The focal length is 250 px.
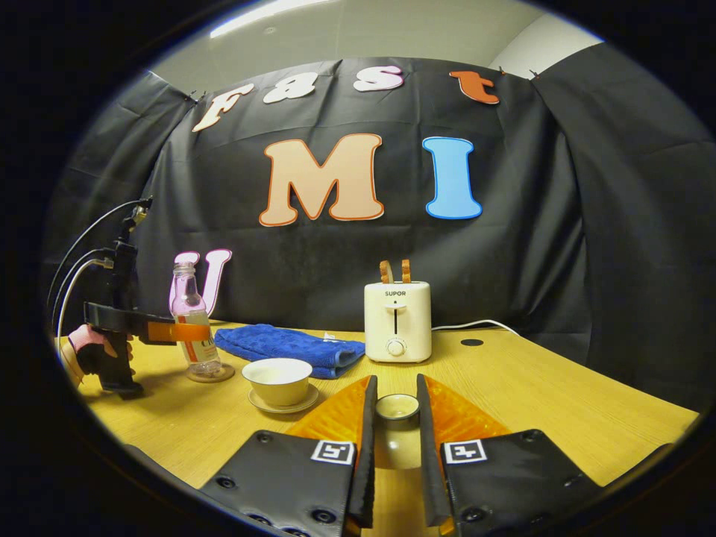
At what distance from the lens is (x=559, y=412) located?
14.5cm

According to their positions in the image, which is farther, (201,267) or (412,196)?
(201,267)

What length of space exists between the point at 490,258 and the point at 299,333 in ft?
1.836

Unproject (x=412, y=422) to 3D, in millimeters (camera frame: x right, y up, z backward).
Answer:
(24, -91, -98)

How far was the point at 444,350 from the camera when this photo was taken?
47.0 centimetres

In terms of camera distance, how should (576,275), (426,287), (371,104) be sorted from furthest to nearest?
(371,104) → (576,275) → (426,287)

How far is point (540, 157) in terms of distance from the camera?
518 millimetres

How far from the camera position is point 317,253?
70.8 cm

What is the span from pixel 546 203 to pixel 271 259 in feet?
2.850

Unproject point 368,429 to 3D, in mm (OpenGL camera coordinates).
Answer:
(1, -77, -79)

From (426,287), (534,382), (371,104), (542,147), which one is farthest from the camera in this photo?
(371,104)

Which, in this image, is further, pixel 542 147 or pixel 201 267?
pixel 201 267

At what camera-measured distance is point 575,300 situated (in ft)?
1.491

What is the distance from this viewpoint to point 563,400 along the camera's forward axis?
16.5 cm

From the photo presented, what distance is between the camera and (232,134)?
0.756 metres

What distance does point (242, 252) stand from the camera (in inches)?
29.55

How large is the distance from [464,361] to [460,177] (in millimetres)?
570

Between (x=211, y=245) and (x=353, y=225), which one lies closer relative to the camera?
(x=353, y=225)

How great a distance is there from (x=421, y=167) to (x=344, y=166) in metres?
0.234

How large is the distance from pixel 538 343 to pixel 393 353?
49.7 centimetres

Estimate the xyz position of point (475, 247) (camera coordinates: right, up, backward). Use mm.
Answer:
(322, 69, -599)

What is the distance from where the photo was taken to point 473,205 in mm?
605

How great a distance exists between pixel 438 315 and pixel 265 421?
0.550 meters
